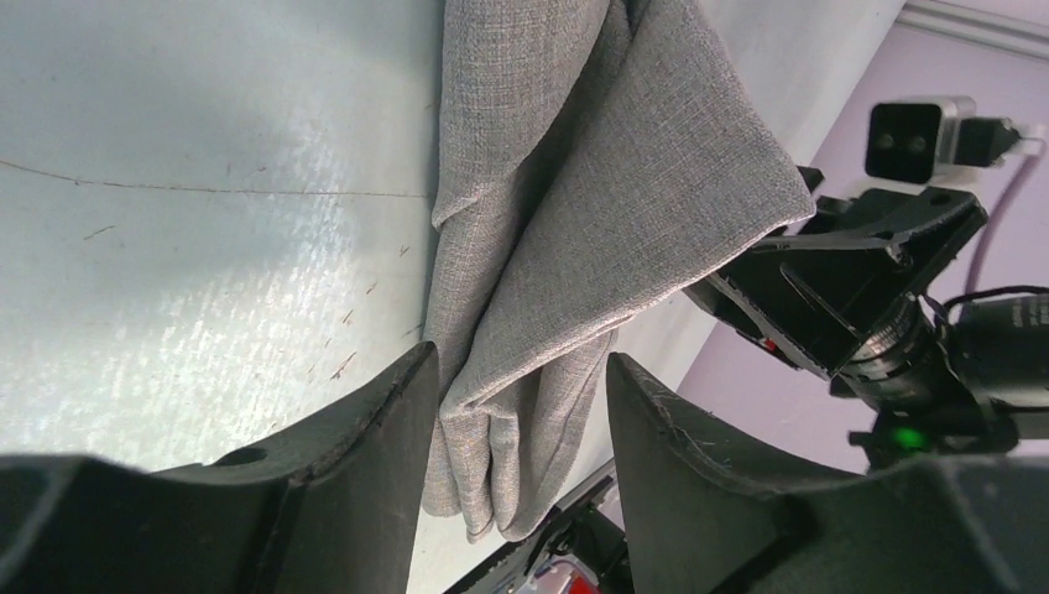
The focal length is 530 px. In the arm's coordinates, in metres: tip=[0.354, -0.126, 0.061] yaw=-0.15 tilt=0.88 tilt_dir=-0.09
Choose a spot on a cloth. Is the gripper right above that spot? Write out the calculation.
Cloth: pixel (621, 176)
Spot straight below the gripper: (395, 276)
Error right in the picture ≈ 0.051 m
Error up in the picture ≈ 0.033 m
Picture right, in the arm's axes = (cos(yaw), sin(yaw)) = (cos(-0.15), sin(-0.15)) = (0.989, -0.149)
Picture up, in the arm's axes = (-sin(yaw), cos(yaw)) = (0.149, 0.989)
Move = error right * picture right + error up * picture up = 0.051 * (0.989, -0.149) + 0.033 * (0.149, 0.989) = (0.055, 0.025) m
New position = tip + move = (0.354, -0.126) + (0.055, 0.025) = (0.409, -0.101) m
Distance to move = sqrt(0.055^2 + 0.025^2) = 0.060 m
Lined up (within 0.02 m)? 0.060 >= 0.02, so no
